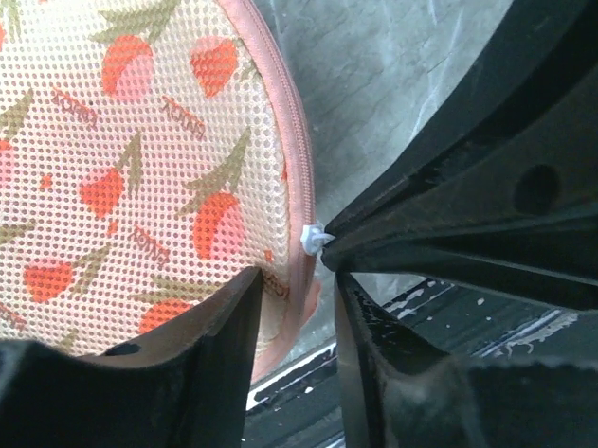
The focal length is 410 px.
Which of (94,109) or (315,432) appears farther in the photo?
(315,432)

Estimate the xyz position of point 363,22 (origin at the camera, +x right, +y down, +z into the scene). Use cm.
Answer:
(3.2, -9.9, 20.0)

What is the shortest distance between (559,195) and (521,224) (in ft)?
0.034

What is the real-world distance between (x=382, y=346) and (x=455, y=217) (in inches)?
1.18

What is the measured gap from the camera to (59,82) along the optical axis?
0.166 meters

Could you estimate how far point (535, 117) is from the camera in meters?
0.070

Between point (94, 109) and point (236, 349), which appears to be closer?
point (236, 349)

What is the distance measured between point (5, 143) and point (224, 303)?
0.138 metres

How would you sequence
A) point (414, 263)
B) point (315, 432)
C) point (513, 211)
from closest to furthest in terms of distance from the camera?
point (513, 211) < point (414, 263) < point (315, 432)

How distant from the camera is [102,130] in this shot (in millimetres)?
167

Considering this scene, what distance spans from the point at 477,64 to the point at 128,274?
0.472ft

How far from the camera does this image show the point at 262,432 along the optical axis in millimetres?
258

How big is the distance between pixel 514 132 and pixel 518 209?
0.63 inches

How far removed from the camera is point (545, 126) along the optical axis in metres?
0.064

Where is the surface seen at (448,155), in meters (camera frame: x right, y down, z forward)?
(0.034, -0.015, 0.091)

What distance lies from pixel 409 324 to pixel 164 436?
0.206 metres

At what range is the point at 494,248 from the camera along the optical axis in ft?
0.320

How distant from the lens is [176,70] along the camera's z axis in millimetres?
145

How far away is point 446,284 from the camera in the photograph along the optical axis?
239 mm

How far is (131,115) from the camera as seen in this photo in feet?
0.527

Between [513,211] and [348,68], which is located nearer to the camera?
[513,211]

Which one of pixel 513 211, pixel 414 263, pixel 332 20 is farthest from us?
pixel 332 20

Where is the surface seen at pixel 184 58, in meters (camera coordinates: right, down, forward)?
(-0.039, -0.057, 0.141)
